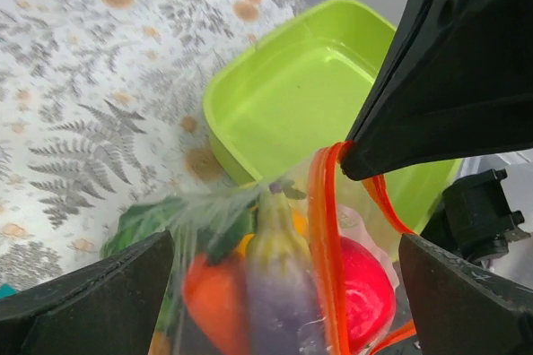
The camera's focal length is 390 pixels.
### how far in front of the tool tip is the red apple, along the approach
1.1 cm

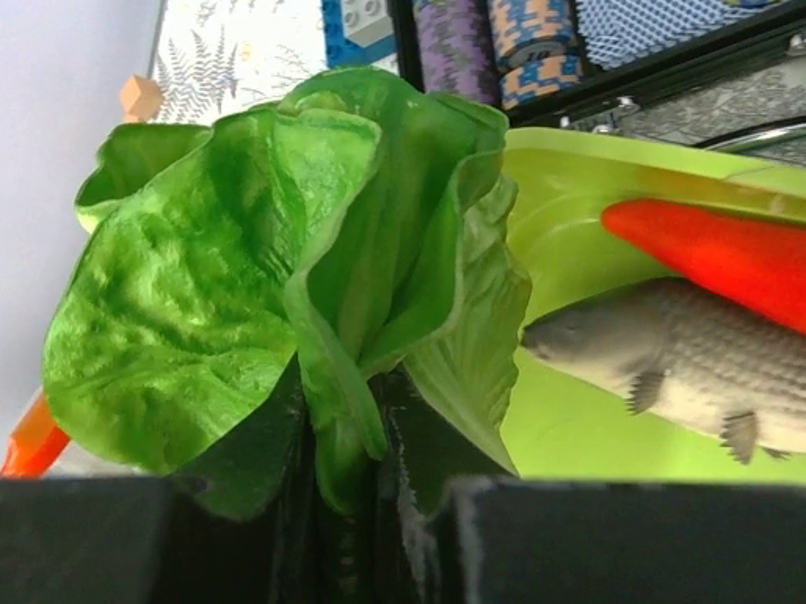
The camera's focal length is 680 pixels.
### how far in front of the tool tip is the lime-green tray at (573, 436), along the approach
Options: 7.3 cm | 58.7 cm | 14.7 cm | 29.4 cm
7.3 cm

